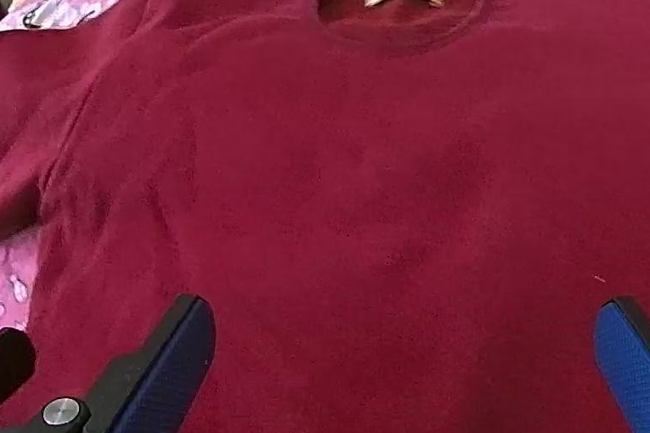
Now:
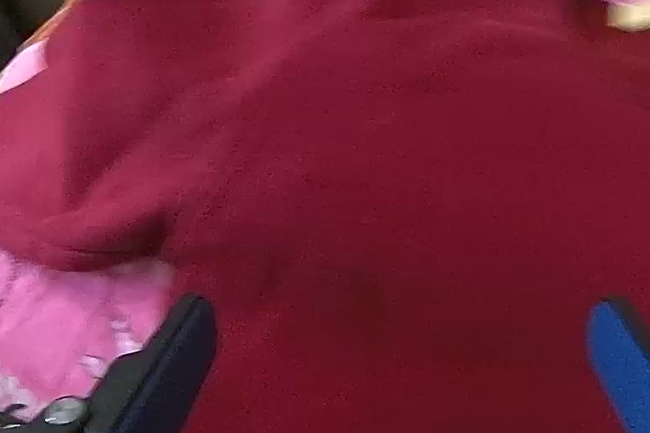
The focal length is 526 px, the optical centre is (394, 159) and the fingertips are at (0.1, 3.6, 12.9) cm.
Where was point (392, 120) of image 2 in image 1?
[173, 91]
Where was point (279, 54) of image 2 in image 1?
[106, 61]
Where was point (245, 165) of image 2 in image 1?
[81, 138]
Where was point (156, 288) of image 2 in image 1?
[38, 243]
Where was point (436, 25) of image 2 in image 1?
[215, 25]
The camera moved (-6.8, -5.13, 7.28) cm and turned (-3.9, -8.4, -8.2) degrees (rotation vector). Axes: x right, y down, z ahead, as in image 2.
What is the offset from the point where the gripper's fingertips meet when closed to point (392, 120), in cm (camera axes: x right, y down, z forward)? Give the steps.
In image 1: (173, 91)
Lens distortion: too large to triangulate
Depth ≈ 18.8 cm
Right of the camera = (x - centre x) * depth / focal length = (392 - 394) * 18.8 / 526 = -0.1 cm
Down from the camera = (y - centre y) * depth / focal length = (120 - 159) * 18.8 / 526 = -1.4 cm
From the fingertips = (right, down, depth) - fingertips = (-0.1, -1.4, 18.8) - (0.1, 3.6, 12.9) = (-0.2, -5.0, 5.9) cm
Would closing now pinch that exact spot? no
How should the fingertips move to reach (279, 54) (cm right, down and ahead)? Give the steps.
In image 1: (106, 61)
Lens distortion: too large to triangulate
Depth ≈ 20.5 cm
Right of the camera ≈ -4.6 cm
Down from the camera ≈ -4.2 cm
From the fingertips = (right, down, depth) - fingertips = (-4.6, -4.2, 20.5) - (0.1, 3.6, 12.9) = (-4.7, -7.8, 7.6) cm
Would closing now pinch that exact spot? no
